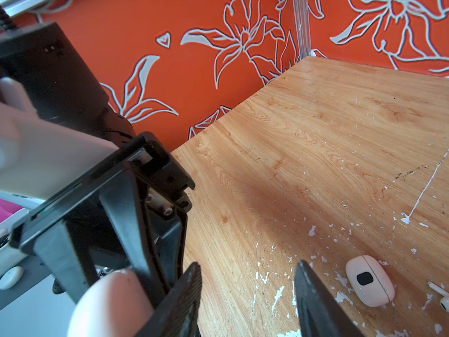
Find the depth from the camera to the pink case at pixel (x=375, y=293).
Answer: approximately 23.5 cm
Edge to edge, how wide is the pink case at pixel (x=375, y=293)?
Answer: approximately 4.6 cm
